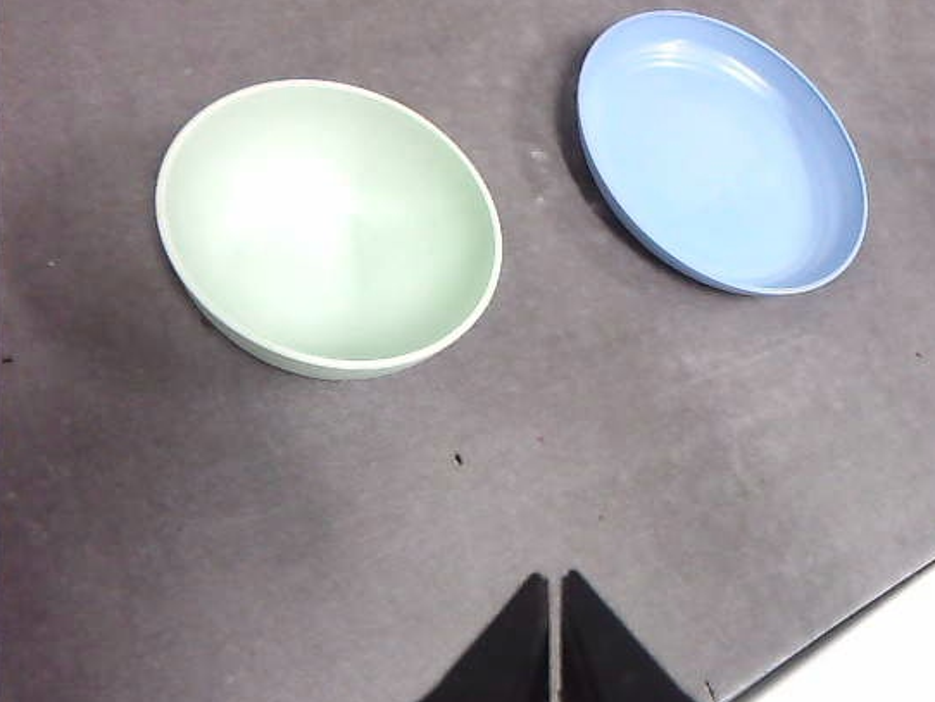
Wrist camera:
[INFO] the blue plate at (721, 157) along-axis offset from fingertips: 41.6 centimeters
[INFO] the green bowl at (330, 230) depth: 36.8 centimeters
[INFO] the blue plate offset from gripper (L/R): 10.3 centimeters right
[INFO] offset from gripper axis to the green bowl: 10.7 centimeters left, then 2.0 centimeters up
